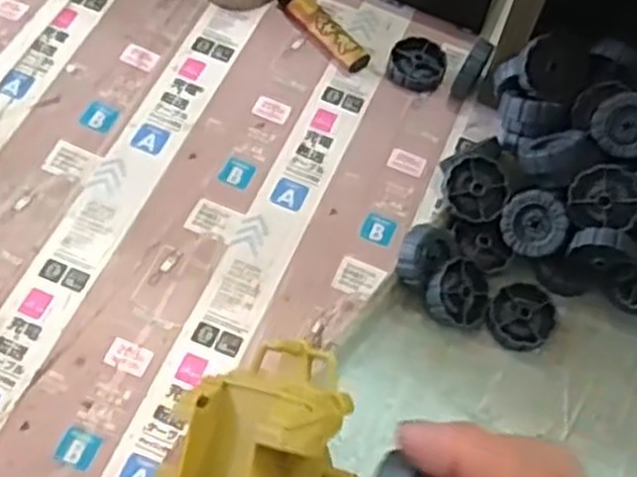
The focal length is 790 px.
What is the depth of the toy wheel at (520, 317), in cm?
45.3
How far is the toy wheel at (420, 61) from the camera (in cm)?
53.8
